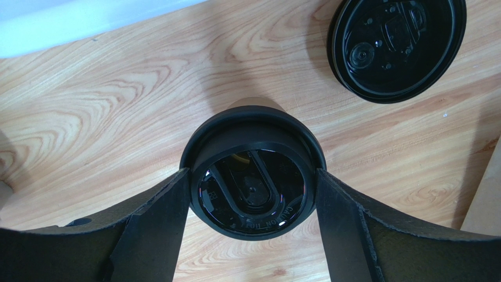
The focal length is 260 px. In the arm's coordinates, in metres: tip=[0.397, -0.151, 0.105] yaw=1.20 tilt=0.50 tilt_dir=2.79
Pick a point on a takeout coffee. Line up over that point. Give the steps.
Takeout coffee: pixel (253, 197)
Going straight down, the gripper lands at: (252, 175)
Gap right in the picture: about 0.000 m
Gap up in the picture: about -0.009 m
Picture right, in the arm's axes = (cos(yaw), sin(yaw)) = (cos(1.20), sin(1.20)) = (0.362, 0.932)
Picture up, in the arm's axes = (-sin(yaw), cos(yaw)) = (-0.932, 0.362)
Move = gap right * picture right + gap up * picture up = 0.000 * (0.362, 0.932) + (-0.009) * (-0.932, 0.362) = (0.008, -0.003) m
New position = tip + move = (0.397, -0.151) + (0.008, -0.003) = (0.405, -0.154) m
Length of the move = sqrt(0.008^2 + (-0.003)^2) = 0.009 m
Lined up already (within 0.02 m)? 0.009 < 0.02, so yes
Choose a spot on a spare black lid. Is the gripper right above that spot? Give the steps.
Spare black lid: pixel (397, 47)
Going straight down, the gripper lands at: (252, 175)
Gap right in the picture: about 0.107 m
Gap up in the picture: about 0.070 m
Picture right, in the arm's axes = (cos(yaw), sin(yaw)) = (cos(1.20), sin(1.20)) = (0.362, 0.932)
Picture up, in the arm's axes = (-sin(yaw), cos(yaw)) = (-0.932, 0.362)
Move = gap right * picture right + gap up * picture up = 0.107 * (0.362, 0.932) + 0.070 * (-0.932, 0.362) = (-0.027, 0.125) m
New position = tip + move = (0.397, -0.151) + (-0.027, 0.125) = (0.370, -0.026) m
Length of the move = sqrt((-0.027)^2 + 0.125^2) = 0.128 m
Lined up (within 0.02 m)? 0.128 >= 0.02, so no
